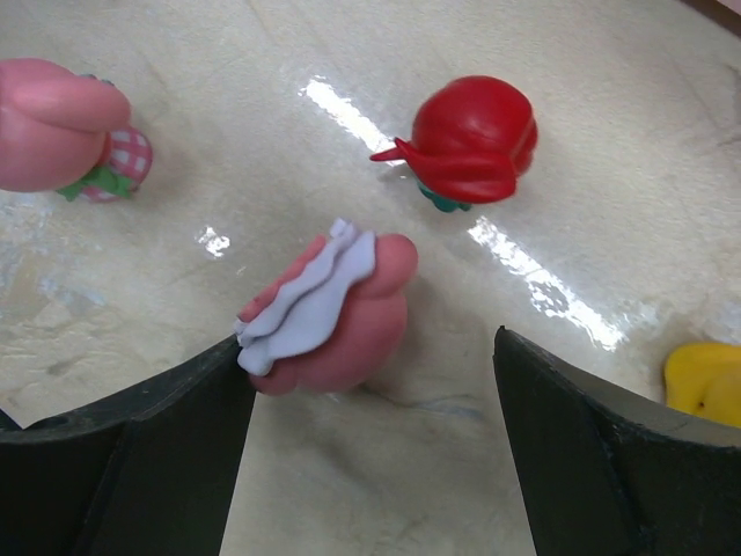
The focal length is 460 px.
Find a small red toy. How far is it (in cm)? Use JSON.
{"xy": [469, 150], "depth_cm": 11.2}
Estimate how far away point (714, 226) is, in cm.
15.3
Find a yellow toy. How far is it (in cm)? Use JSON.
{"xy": [701, 371], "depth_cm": 14.0}
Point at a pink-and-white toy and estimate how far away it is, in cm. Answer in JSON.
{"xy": [71, 141], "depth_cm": 13.1}
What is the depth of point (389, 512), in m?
0.167
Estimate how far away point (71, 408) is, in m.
0.177
